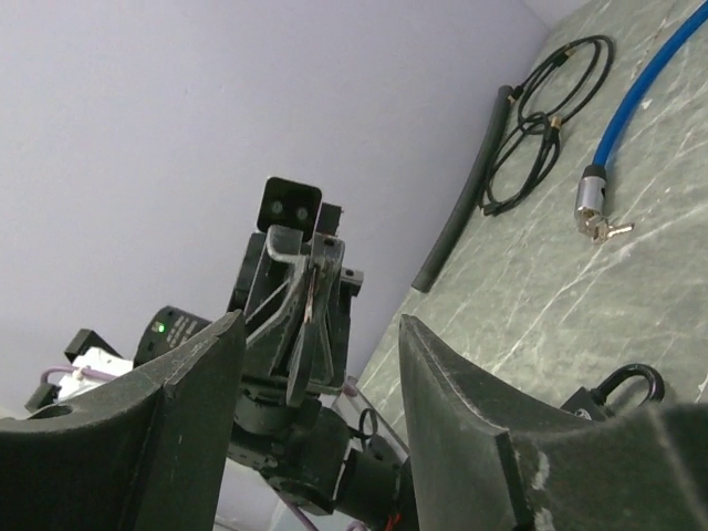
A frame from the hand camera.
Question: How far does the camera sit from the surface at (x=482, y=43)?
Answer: Roughly 32.5 in

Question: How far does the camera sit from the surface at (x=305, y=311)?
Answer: Roughly 8.2 in

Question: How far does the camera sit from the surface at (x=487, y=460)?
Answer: Roughly 2.0 in

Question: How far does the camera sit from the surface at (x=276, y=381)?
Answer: Roughly 9.9 in

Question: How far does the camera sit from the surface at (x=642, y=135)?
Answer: Roughly 18.5 in

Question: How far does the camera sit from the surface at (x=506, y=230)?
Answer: Roughly 23.9 in

